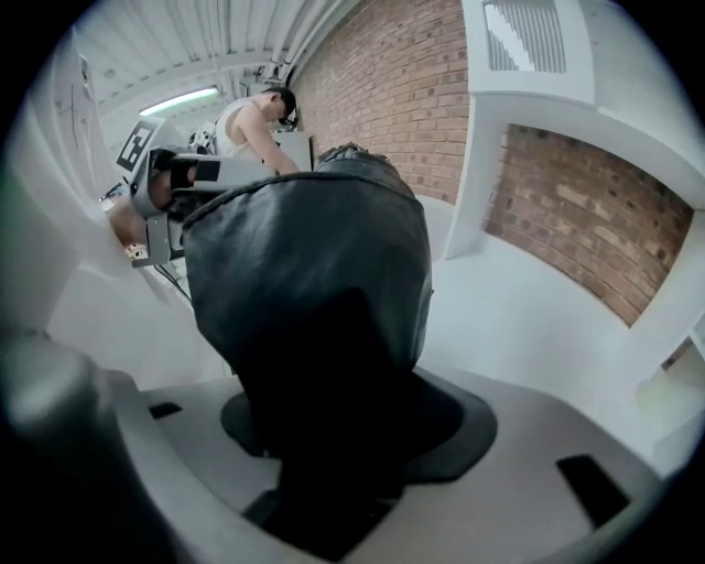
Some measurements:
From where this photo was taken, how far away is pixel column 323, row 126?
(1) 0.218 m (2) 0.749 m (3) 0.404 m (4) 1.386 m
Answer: (4)
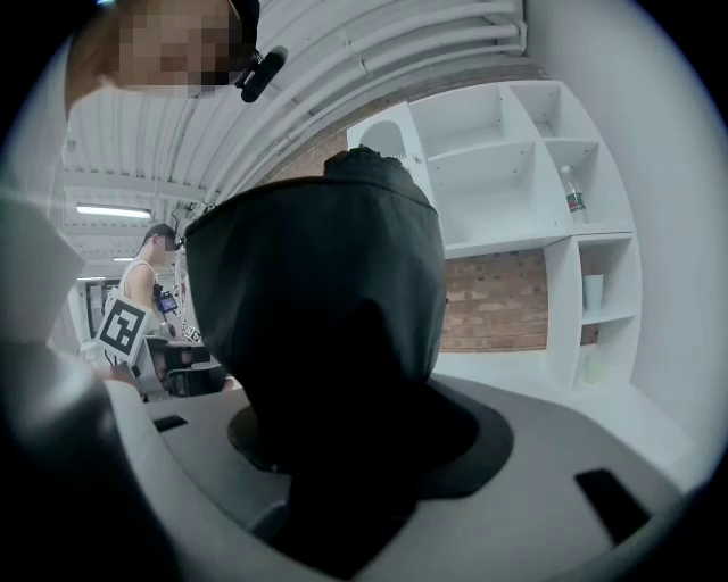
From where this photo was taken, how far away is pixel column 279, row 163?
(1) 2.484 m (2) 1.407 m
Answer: (2)
